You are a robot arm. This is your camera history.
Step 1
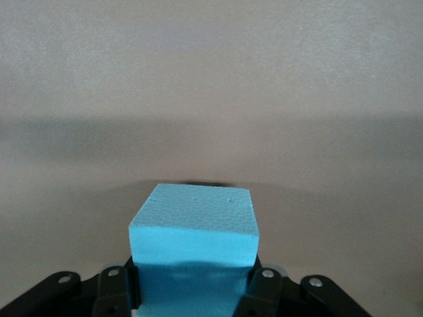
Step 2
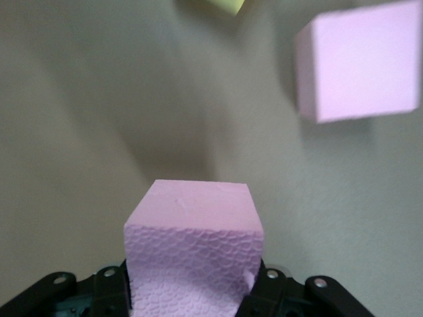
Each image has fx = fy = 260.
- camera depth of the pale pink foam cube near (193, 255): 10.6 centimeters
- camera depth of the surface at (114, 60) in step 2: 22.8 centimeters
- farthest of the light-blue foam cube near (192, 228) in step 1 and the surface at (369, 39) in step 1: The surface at (369, 39) in step 1
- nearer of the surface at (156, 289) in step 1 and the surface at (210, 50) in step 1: The surface at (156, 289) in step 1
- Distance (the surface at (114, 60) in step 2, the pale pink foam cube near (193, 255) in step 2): 19.3 centimeters
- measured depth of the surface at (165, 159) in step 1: 18.2 centimeters
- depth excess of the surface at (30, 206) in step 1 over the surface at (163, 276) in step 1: 7.4 centimeters
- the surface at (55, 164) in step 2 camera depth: 25.6 centimeters
